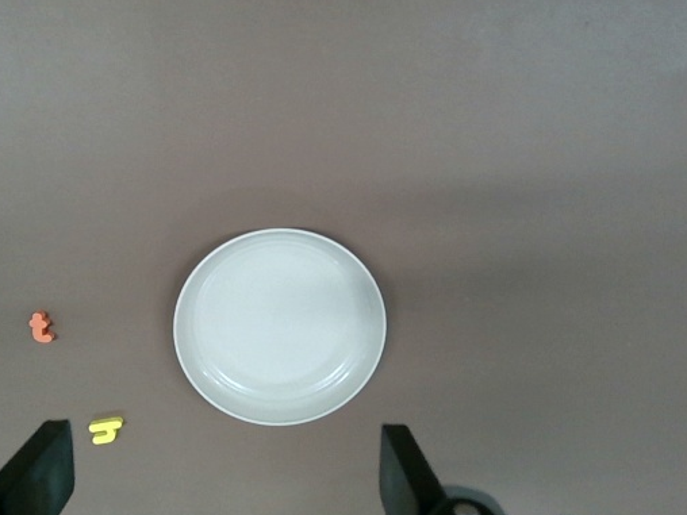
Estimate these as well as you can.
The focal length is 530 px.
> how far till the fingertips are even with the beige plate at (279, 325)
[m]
about 0.338 m
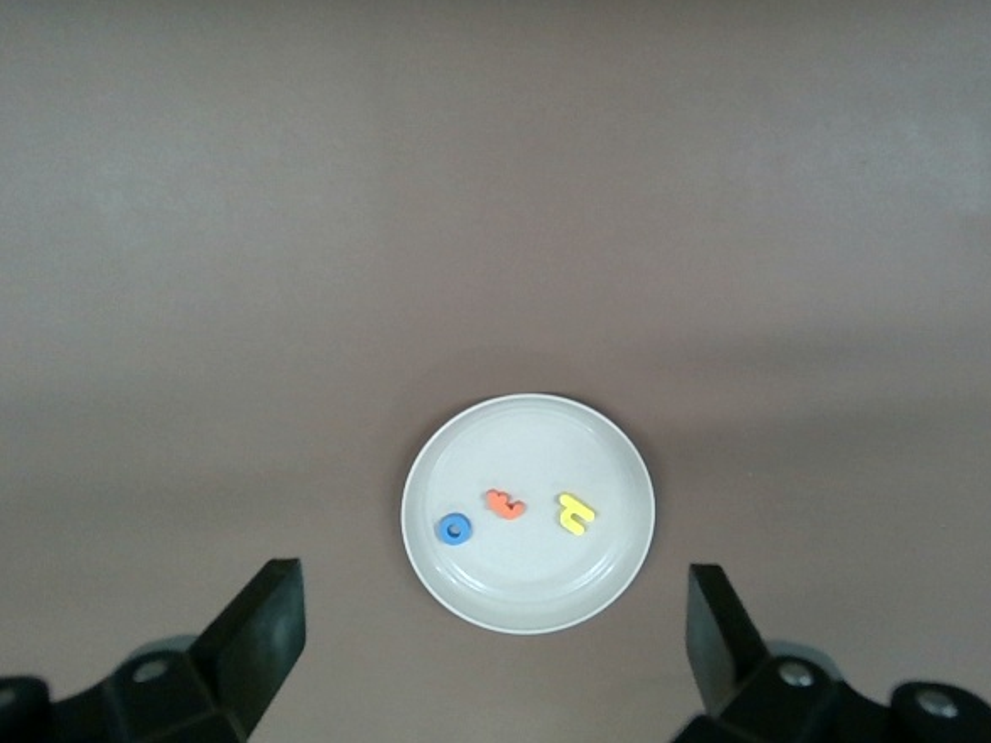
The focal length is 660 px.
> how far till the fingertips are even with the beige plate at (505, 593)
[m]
about 0.352 m
